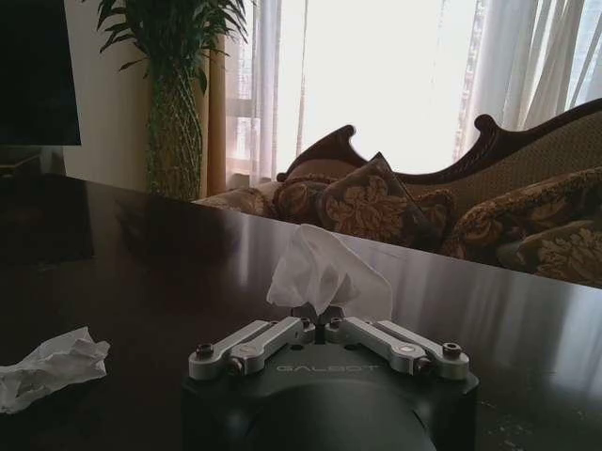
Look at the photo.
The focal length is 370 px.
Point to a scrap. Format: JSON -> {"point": [52, 367]}
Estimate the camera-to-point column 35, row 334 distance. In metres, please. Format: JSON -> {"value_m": 0.22}
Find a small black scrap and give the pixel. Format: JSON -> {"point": null}
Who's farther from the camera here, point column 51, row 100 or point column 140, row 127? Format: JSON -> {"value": "point column 140, row 127"}
